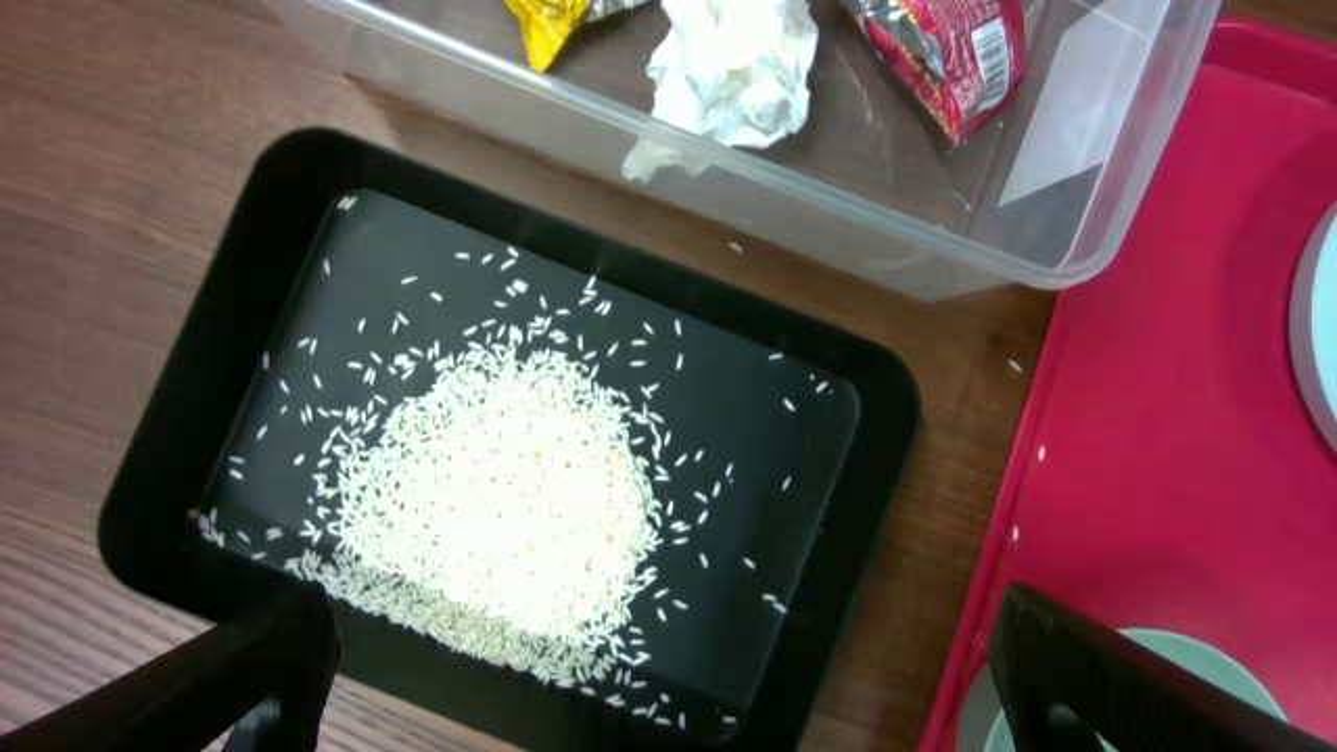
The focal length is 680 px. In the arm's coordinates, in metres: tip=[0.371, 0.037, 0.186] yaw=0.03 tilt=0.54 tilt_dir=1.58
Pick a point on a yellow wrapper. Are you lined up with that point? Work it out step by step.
Yellow wrapper: pixel (546, 38)
Spot straight below the gripper: (658, 496)
Error right in the image ≈ -0.051 m
Error up in the image ≈ 0.193 m
Image right, in the arm's axes = (cos(yaw), sin(yaw)) = (cos(0.03), sin(0.03)) = (1.000, 0.030)
Image up, in the arm's axes = (-sin(yaw), cos(yaw)) = (-0.030, 1.000)
Move = error right × image right + error up × image up = -0.051 × (1.000, 0.030) + 0.193 × (-0.030, 1.000) = (-0.057, 0.191) m
Target = tip + move = (0.371, 0.037) + (-0.057, 0.191) = (0.314, 0.228) m
Distance to move = √((-0.057)² + 0.191²) = 0.199 m
Lined up (within 0.02 m)? 0.199 ≥ 0.02, so no
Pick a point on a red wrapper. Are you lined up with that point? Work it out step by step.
Red wrapper: pixel (949, 42)
Spot straight below the gripper: (658, 496)
Error right in the image ≈ 0.106 m
Error up in the image ≈ 0.174 m
Image right, in the arm's axes = (cos(yaw), sin(yaw)) = (cos(0.03), sin(0.03)) = (1.000, 0.030)
Image up, in the arm's axes = (-sin(yaw), cos(yaw)) = (-0.030, 1.000)
Move = error right × image right + error up × image up = 0.106 × (1.000, 0.030) + 0.174 × (-0.030, 1.000) = (0.101, 0.177) m
Target = tip + move = (0.371, 0.037) + (0.101, 0.177) = (0.472, 0.214) m
Distance to move = √(0.101² + 0.177²) = 0.204 m
Lined up (within 0.02 m)? 0.204 ≥ 0.02, so no
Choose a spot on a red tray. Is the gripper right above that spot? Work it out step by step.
Red tray: pixel (1162, 523)
Spot straight below the gripper: (658, 496)
Error right in the image ≈ 0.219 m
Error up in the image ≈ -0.010 m
Image right, in the arm's axes = (cos(yaw), sin(yaw)) = (cos(0.03), sin(0.03)) = (1.000, 0.030)
Image up, in the arm's axes = (-sin(yaw), cos(yaw)) = (-0.030, 1.000)
Move = error right × image right + error up × image up = 0.219 × (1.000, 0.030) + (-0.010) × (-0.030, 1.000) = (0.219, -0.003) m
Target = tip + move = (0.371, 0.037) + (0.219, -0.003) = (0.590, 0.034) m
Distance to move = √(0.219² + (-0.003)²) = 0.219 m
Lined up (within 0.02 m)? 0.219 ≥ 0.02, so no
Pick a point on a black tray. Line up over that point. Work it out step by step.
Black tray: pixel (740, 667)
Spot straight below the gripper: (658, 496)
Error right in the image ≈ 0.035 m
Error up in the image ≈ -0.071 m
Image right, in the arm's axes = (cos(yaw), sin(yaw)) = (cos(0.03), sin(0.03)) = (1.000, 0.030)
Image up, in the arm's axes = (-sin(yaw), cos(yaw)) = (-0.030, 1.000)
Move = error right × image right + error up × image up = 0.035 × (1.000, 0.030) + (-0.071) × (-0.030, 1.000) = (0.037, -0.070) m
Target = tip + move = (0.371, 0.037) + (0.037, -0.070) = (0.408, -0.033) m
Distance to move = √(0.037² + (-0.070)²) = 0.079 m
Lined up before moving (within 0.02 m)? 0.079 ≥ 0.02, so no
